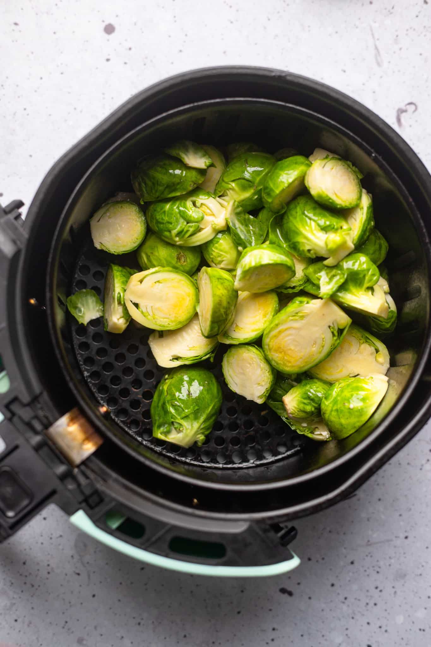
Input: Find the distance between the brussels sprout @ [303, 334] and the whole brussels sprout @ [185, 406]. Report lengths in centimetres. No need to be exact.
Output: 7 cm
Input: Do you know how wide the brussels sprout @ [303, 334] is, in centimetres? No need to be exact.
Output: 3 cm
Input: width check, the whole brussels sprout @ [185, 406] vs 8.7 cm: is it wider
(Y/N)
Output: N
